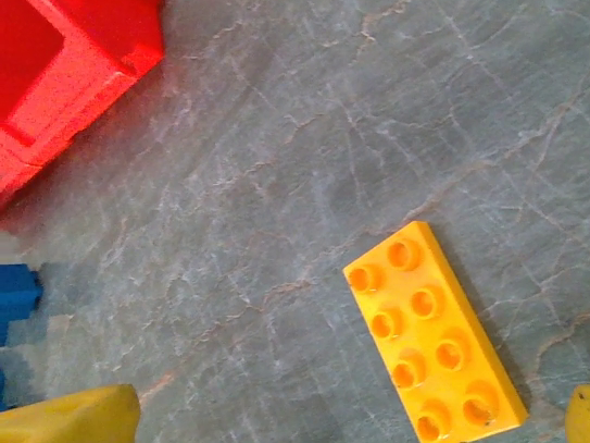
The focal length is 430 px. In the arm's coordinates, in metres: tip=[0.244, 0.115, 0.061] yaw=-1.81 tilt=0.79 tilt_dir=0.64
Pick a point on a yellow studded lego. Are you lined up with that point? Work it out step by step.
Yellow studded lego: pixel (460, 398)
Where the gripper would land if lowered vertically: (431, 369)
Error right in the picture ≈ 0.007 m
Error up in the picture ≈ -0.008 m
Picture right, in the arm's axes = (cos(yaw), sin(yaw)) = (cos(-1.81), sin(-1.81)) = (-0.237, -0.972)
Picture up, in the arm's axes = (-sin(yaw), cos(yaw)) = (0.972, -0.237)
Move = error right × picture right + error up × picture up = 0.007 × (-0.237, -0.972) + (-0.008) × (0.972, -0.237) = (-0.009, -0.005) m
Target = tip + move = (0.244, 0.115) + (-0.009, -0.005) = (0.235, 0.110) m
Length of the move = √((-0.009)² + (-0.005)²) = 0.010 m
Lined up (within 0.02 m)? 0.010 < 0.02, so yes
